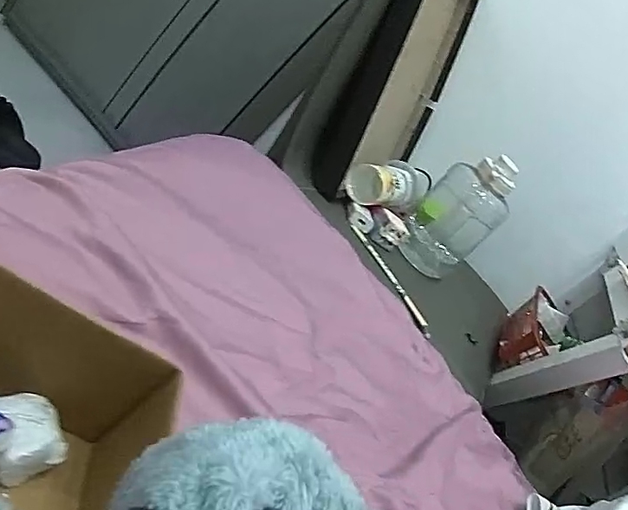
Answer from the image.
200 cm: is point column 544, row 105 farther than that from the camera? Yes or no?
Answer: no
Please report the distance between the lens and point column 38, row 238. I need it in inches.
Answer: 16.2
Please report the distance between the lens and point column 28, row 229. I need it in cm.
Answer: 41.2
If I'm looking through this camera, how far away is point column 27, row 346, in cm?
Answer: 29.4
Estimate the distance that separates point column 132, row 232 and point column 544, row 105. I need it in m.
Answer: 0.862
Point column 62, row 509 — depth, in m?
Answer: 0.299
